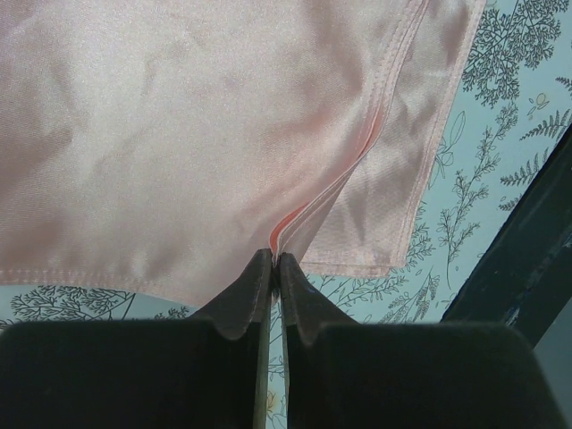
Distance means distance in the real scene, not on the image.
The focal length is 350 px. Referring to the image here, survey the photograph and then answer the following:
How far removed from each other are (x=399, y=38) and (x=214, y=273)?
15.3cm

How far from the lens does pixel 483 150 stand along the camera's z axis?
22.4 cm

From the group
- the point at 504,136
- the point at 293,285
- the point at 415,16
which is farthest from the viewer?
the point at 504,136

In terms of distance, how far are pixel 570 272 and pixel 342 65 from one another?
278 millimetres

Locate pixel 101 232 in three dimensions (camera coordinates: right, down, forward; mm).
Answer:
(-82, 7, 160)

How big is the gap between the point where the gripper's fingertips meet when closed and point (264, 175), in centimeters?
4.8

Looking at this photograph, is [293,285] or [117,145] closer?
[293,285]

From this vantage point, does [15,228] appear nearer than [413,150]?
Yes

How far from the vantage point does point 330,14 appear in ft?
0.538

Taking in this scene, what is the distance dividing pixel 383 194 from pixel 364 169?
0.020 m

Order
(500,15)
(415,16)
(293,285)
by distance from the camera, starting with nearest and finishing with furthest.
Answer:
1. (293,285)
2. (415,16)
3. (500,15)

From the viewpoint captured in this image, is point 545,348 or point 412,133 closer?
point 412,133

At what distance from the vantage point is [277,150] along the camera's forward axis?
0.573 ft

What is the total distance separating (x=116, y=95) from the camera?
0.481 feet

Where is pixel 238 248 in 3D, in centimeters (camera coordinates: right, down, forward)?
(-2.1, 1.5, 18.0)

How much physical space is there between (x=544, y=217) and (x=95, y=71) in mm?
309

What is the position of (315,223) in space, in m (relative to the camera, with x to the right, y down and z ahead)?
(0.018, 0.003, 0.171)

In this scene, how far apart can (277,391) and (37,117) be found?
0.205 metres

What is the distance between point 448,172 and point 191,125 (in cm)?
15.9

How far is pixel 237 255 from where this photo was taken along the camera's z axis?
18.0 centimetres

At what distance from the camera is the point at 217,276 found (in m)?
0.182

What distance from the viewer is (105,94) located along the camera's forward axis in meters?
0.145

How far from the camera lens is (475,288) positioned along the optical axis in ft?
0.861

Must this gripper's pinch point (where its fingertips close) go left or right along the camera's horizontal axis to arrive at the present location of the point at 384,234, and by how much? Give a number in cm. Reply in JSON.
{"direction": "right", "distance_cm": 6.5}

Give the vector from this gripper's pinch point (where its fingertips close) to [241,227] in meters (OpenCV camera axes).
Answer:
(-0.017, -0.013, 0.029)

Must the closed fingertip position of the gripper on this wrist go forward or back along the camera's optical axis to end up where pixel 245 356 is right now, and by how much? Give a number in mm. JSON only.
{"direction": "back", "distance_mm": 104}

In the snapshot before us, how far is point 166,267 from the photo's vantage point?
0.173 meters
